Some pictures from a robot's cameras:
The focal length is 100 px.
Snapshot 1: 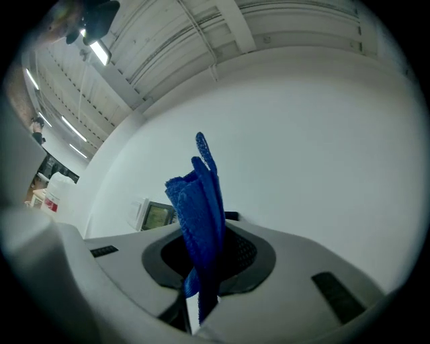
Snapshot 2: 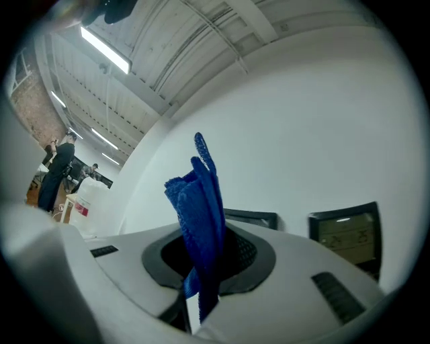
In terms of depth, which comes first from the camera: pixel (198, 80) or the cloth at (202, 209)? cloth at (202, 209)
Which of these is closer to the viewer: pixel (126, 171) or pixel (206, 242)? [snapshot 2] pixel (206, 242)
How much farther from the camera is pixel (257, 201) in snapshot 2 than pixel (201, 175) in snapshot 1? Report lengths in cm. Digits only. 5.7
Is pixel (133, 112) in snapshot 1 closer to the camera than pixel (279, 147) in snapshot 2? nope
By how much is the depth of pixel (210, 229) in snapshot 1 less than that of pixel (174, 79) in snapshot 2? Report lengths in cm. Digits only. 121.6
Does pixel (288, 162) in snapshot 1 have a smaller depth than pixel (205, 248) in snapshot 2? nope
